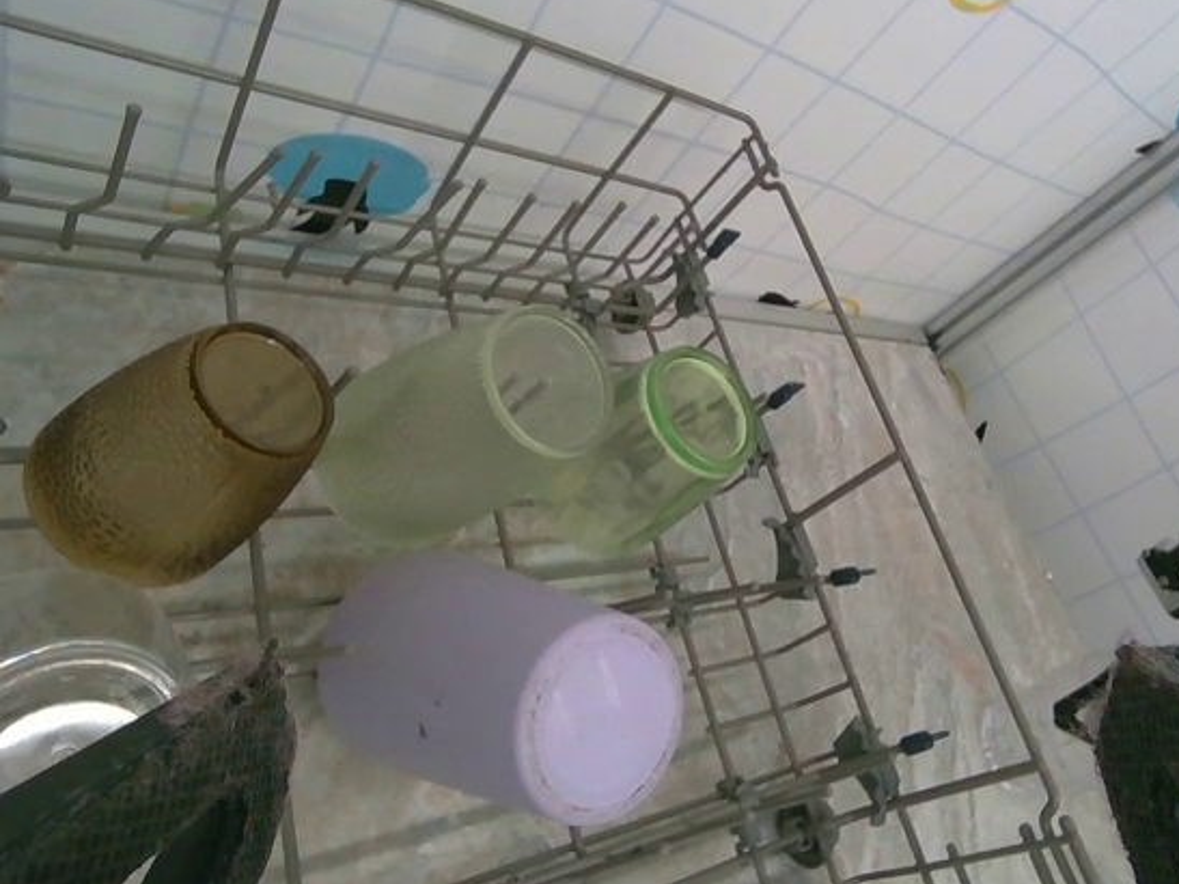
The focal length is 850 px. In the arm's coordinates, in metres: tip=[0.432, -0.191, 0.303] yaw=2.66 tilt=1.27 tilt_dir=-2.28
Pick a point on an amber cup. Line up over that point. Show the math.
Amber cup: at (162, 451)
Where the gripper would land: below the image
Gap right in the image ≈ -0.070 m
Gap up in the image ≈ 0.118 m
Image right, in the arm's axes = (cos(yaw), sin(yaw)) = (cos(2.66), sin(2.66)) = (-0.886, 0.463)
Image up, in the arm's axes = (-sin(yaw), cos(yaw)) = (-0.463, -0.886)
Move = gap right × image right + gap up × image up = -0.070 × (-0.886, 0.463) + 0.118 × (-0.463, -0.886) = (0.007, -0.137) m
New position = tip + move = (0.432, -0.191) + (0.007, -0.137) = (0.439, -0.328) m
Distance to move = √(0.007² + (-0.137)²) = 0.137 m
Already lined up (within 0.02 m)? 0.137 ≥ 0.02, so no
